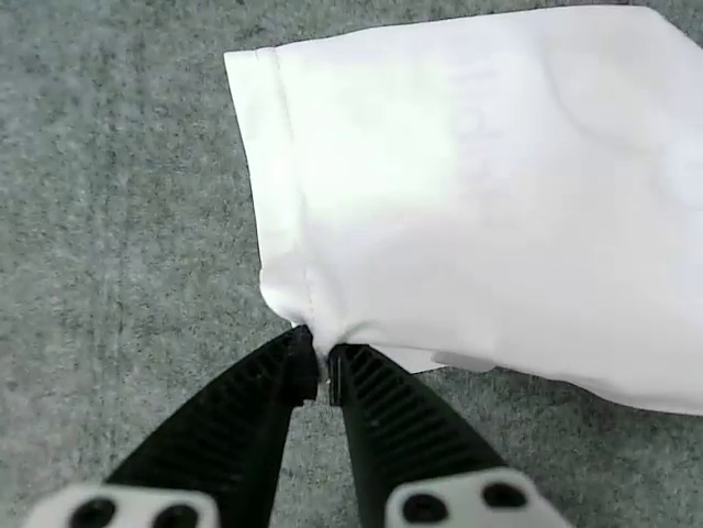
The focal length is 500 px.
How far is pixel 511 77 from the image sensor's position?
7.05 inches

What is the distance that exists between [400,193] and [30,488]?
19.0 cm

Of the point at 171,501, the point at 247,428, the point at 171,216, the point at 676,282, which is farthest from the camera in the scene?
the point at 171,216

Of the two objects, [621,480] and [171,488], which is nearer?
[171,488]

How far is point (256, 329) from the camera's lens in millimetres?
203

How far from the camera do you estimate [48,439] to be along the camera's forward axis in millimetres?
203

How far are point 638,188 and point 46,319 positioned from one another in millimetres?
228

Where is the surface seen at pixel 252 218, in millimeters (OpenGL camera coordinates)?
(-35, 16, -201)

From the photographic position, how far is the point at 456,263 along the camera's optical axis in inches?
6.83

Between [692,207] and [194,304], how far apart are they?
0.610ft

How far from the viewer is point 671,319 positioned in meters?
0.168

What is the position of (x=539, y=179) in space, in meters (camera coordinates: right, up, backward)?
(0.070, 0.028, -0.175)

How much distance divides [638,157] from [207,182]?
160 mm

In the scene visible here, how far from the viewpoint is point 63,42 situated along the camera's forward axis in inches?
7.75

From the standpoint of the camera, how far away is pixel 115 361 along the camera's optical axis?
202 mm

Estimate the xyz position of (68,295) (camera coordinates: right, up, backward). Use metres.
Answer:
(-0.108, -0.015, -0.201)

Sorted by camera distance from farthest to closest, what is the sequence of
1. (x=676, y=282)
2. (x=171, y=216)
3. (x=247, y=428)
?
(x=171, y=216)
(x=676, y=282)
(x=247, y=428)

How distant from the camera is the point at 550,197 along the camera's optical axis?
0.571 ft

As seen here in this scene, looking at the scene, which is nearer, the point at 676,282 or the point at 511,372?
the point at 676,282

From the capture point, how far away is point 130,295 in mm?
201

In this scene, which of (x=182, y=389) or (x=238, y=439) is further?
(x=182, y=389)

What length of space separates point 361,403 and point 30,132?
17.7cm
